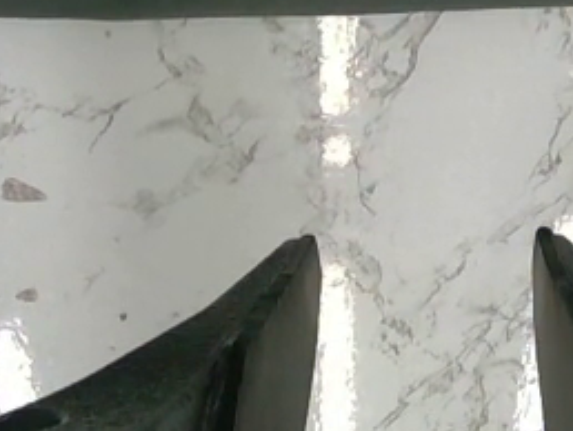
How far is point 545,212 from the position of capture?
284 mm

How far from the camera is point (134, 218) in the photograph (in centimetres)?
24.9

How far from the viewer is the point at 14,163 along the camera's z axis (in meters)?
0.231

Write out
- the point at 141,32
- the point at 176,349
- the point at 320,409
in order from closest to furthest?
the point at 176,349 < the point at 141,32 < the point at 320,409

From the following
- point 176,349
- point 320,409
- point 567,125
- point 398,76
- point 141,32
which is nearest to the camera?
point 176,349

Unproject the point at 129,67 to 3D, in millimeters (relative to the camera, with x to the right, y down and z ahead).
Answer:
(-38, -37, 223)

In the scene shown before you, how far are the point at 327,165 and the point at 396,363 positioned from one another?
0.090m

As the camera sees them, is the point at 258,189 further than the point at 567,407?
Yes

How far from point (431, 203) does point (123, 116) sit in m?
0.098

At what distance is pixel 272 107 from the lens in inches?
9.38

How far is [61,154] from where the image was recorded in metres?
0.233

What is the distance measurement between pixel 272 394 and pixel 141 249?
5.89 inches

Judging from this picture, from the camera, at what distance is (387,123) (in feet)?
0.819

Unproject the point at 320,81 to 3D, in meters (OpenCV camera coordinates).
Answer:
(0.010, -0.037, 0.237)

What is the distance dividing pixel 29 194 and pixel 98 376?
151 millimetres

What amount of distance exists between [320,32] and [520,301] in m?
0.133

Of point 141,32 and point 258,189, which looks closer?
point 141,32

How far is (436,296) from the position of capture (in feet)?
0.964

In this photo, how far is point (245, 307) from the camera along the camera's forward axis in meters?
0.112

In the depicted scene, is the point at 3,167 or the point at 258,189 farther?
the point at 258,189

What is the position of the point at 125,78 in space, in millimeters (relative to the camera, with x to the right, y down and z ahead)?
(-39, -34, 224)

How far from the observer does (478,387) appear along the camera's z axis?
1.072ft

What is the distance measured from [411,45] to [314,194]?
0.053m
